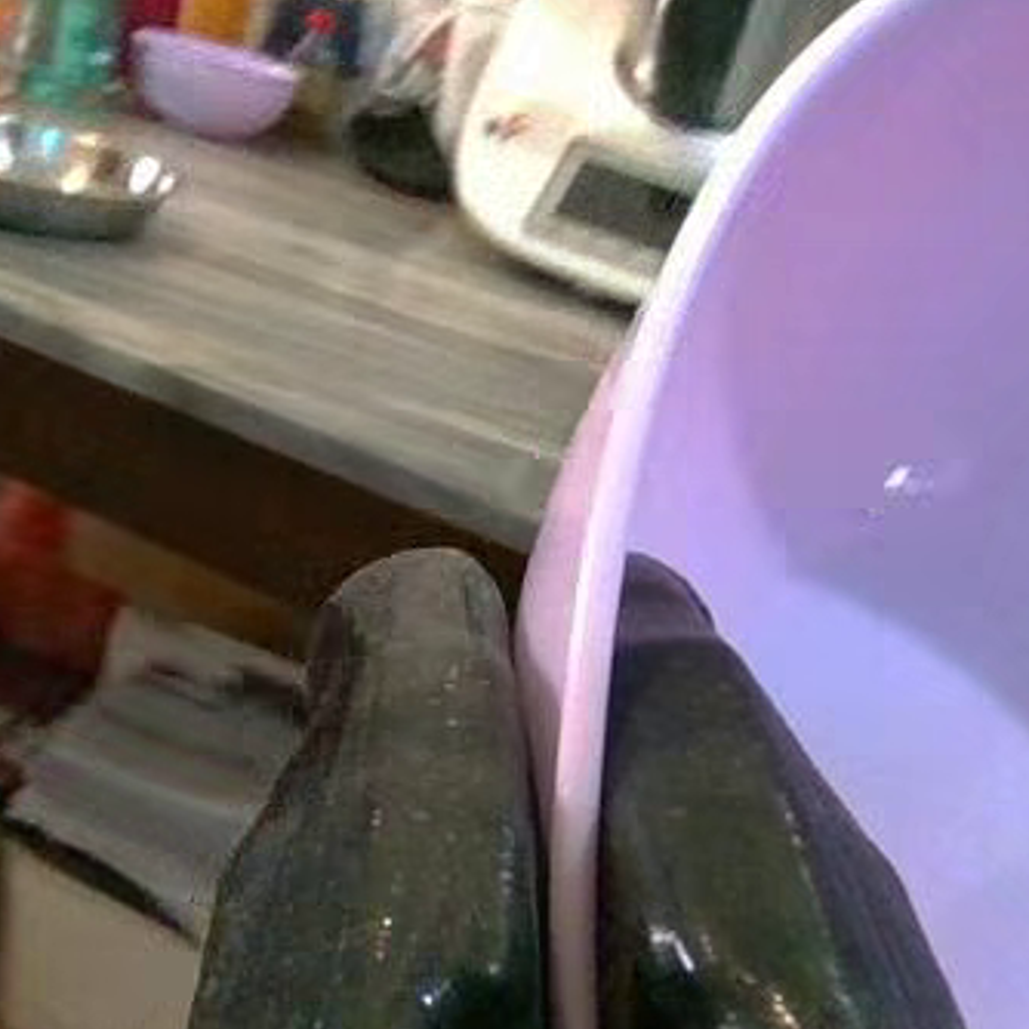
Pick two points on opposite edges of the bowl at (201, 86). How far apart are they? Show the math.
Actual size ≈ 12.1 cm
Opposite edges: (137, 71), (287, 107)
Apparent size = sqrt((287 - 137)^2 + (107 - 71)^2) = 154 px
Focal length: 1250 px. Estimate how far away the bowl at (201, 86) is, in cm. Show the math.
Depth = focal length * actual size / apparent size = 1250 * 12.1 / 154 = 98.2 cm
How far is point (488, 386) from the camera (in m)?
0.583
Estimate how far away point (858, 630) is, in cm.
13.1
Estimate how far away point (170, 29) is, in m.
1.103
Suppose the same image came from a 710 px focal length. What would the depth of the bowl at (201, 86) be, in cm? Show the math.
Depth = focal length * actual size / apparent size = 710 * 12.1 / 154 = 55.8 cm
